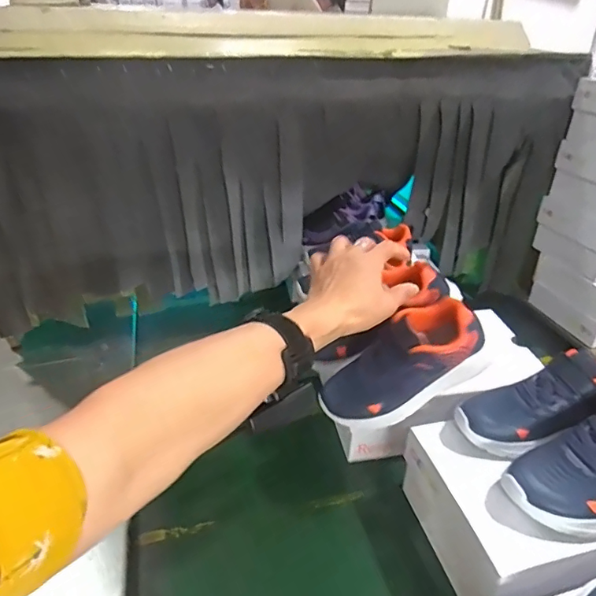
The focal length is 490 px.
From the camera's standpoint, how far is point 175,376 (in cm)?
31.4

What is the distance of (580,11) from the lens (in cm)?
185.3

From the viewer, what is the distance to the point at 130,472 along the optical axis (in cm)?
26.8

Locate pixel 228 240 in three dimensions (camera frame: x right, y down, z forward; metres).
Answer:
(-0.118, -0.098, 0.833)

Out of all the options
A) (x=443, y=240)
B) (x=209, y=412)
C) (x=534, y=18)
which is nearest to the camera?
(x=209, y=412)

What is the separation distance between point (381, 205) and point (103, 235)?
569 mm

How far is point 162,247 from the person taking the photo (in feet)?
2.642

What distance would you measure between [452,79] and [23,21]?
2.768 feet

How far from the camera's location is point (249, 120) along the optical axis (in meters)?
0.730

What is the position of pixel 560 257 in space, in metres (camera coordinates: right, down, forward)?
(0.504, -0.079, 0.931)

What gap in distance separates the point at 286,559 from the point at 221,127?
58.6 cm

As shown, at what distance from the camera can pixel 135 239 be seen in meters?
0.792

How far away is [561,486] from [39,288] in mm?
763

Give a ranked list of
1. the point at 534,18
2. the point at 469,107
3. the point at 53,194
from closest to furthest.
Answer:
the point at 53,194
the point at 469,107
the point at 534,18

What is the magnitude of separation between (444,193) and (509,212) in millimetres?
149

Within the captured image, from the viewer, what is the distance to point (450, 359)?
1.787 ft

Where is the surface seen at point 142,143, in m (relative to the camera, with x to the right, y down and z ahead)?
(-0.227, -0.225, 0.712)

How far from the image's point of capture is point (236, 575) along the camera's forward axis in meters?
0.546

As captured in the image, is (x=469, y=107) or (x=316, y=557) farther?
(x=469, y=107)

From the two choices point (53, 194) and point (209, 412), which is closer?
point (209, 412)

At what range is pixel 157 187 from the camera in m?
0.756

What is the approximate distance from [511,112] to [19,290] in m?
0.890

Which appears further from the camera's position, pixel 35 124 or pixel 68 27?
pixel 68 27
